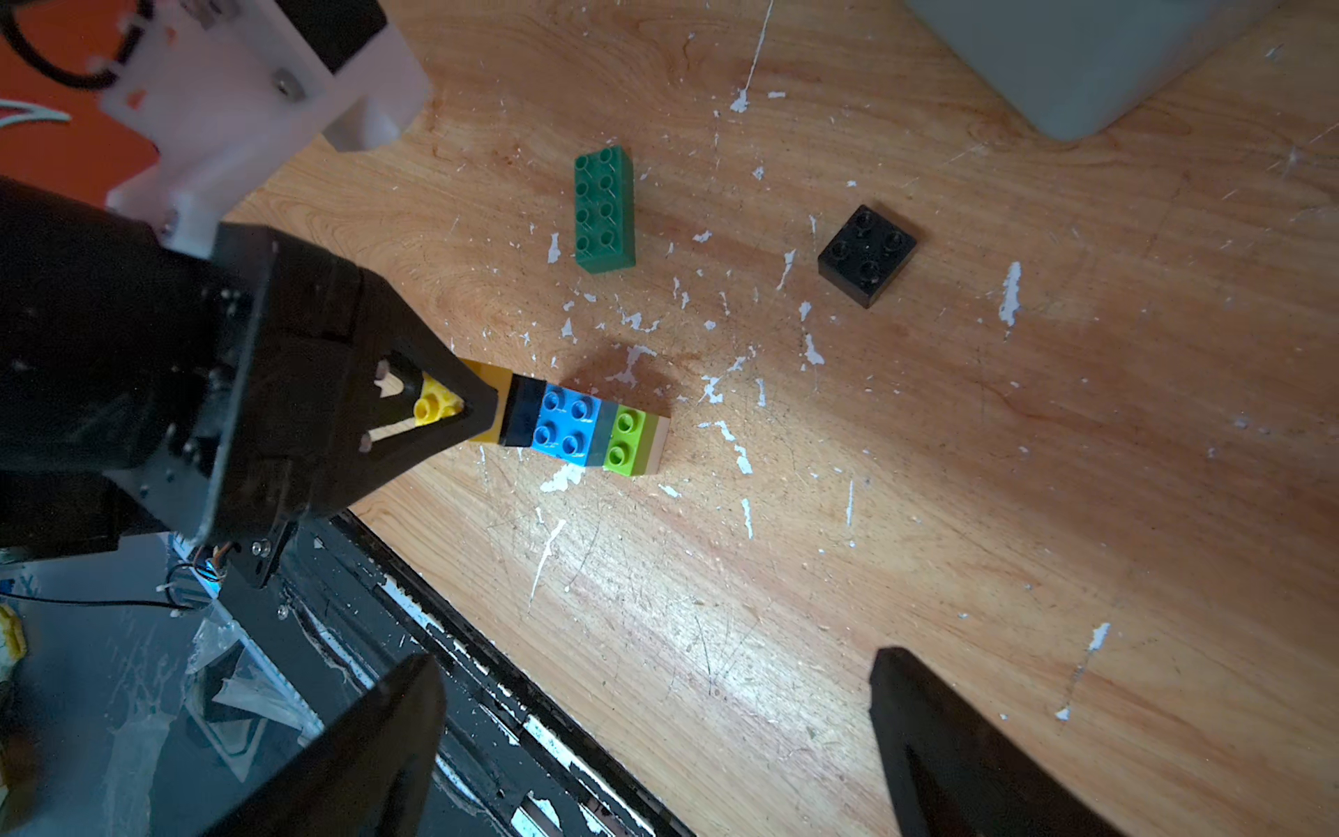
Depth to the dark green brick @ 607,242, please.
0.275 m.
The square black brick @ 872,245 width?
0.032 m.
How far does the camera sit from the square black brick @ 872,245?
0.223 m.
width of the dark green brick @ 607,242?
0.035 m.
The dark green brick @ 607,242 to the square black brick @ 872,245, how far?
0.143 m.
